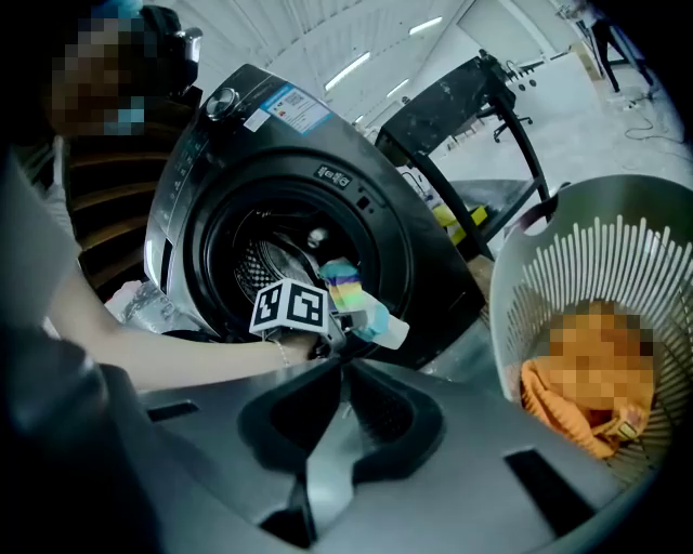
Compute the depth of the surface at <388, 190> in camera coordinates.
About 25.1 cm.
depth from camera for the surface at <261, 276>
I'd say 65.9 cm.
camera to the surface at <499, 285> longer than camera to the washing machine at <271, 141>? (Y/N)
N
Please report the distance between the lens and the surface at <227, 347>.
Looks like 14.6 cm.
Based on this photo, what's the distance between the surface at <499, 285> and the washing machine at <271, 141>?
approx 37.8 cm
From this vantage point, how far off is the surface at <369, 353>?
I'd say 39.2 cm.
